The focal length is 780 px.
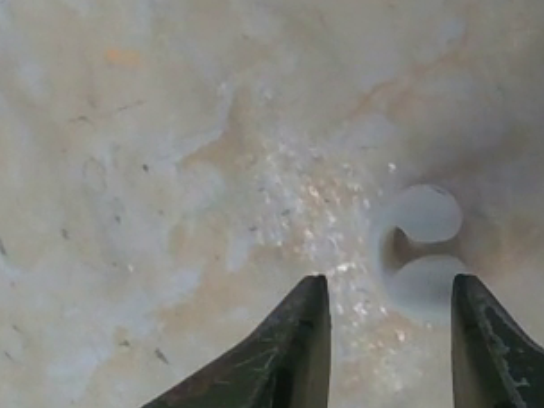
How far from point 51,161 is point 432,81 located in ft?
0.35

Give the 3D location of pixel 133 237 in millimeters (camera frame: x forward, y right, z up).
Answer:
(206, -34, -8)

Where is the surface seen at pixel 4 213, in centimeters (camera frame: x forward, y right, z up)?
(22.6, -7.1, -0.2)

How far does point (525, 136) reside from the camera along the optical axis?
0.15 meters

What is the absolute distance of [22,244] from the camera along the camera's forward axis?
226 mm

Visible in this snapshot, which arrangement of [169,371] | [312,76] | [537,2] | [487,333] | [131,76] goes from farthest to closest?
[169,371], [131,76], [312,76], [537,2], [487,333]

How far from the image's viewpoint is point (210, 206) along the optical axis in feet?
0.62

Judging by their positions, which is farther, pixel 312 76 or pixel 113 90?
pixel 113 90

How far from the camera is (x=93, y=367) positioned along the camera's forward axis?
9.07 inches

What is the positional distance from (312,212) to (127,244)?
5.5 cm

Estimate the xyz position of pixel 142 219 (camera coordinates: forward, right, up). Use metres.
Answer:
(0.202, -0.031, -0.004)

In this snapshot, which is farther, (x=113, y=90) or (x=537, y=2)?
(x=113, y=90)

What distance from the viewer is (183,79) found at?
0.18 m

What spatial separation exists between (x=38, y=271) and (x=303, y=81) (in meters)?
0.10

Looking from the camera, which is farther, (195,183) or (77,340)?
(77,340)

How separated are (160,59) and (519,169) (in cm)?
8.6

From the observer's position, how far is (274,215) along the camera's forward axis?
0.597ft

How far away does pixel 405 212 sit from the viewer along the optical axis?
0.16 m

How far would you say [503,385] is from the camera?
8.8 cm

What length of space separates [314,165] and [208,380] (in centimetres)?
8.3

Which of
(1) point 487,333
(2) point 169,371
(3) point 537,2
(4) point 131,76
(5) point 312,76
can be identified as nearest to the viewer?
(1) point 487,333

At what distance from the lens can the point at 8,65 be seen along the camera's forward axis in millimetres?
207
